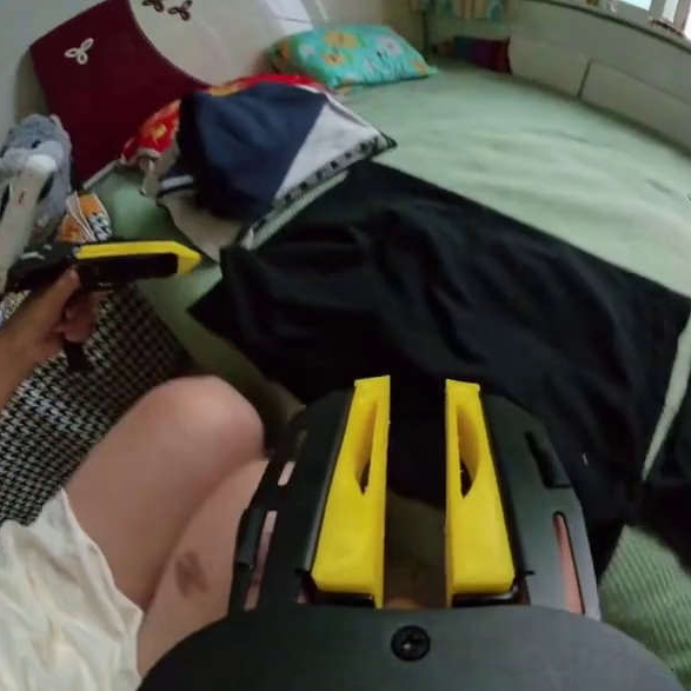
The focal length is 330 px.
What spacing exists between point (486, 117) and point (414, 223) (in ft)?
1.810

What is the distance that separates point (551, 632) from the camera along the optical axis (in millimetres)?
32

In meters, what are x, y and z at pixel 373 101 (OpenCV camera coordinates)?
(0.041, -0.685, 0.796)

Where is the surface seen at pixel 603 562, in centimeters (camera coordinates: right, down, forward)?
(18.4, 15.9, 15.4)

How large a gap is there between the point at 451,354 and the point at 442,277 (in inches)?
4.02

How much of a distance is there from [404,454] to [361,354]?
0.320 feet

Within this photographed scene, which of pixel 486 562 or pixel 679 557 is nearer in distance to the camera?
pixel 486 562

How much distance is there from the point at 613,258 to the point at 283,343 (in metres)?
0.419

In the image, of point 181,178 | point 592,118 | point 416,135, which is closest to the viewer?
point 181,178

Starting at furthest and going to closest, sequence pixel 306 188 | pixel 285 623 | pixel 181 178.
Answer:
pixel 306 188
pixel 181 178
pixel 285 623

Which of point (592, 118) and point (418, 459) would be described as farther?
point (592, 118)

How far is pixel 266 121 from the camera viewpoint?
452 millimetres

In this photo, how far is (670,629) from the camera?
0.338 feet

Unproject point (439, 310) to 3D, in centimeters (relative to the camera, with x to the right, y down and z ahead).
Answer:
(9.1, -3.6, 31.3)

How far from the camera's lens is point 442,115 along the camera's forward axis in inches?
26.45

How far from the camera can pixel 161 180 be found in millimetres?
413

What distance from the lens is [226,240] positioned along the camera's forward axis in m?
0.447

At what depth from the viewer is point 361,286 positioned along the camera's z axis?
0.349 m

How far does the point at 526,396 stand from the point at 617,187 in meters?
0.539

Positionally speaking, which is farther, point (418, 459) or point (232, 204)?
point (232, 204)

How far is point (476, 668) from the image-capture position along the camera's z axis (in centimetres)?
3.1

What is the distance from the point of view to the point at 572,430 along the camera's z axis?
0.218 metres

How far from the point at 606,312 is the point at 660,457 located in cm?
15.7
